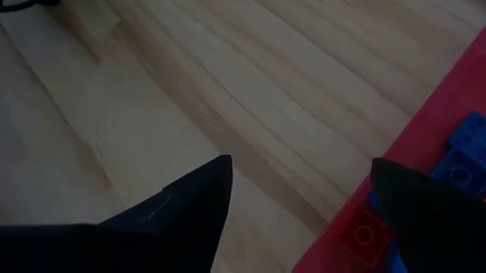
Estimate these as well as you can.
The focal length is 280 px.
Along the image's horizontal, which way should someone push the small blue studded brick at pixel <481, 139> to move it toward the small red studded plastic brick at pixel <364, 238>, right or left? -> left
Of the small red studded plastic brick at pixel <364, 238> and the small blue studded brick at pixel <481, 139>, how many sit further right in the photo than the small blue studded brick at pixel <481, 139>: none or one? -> none
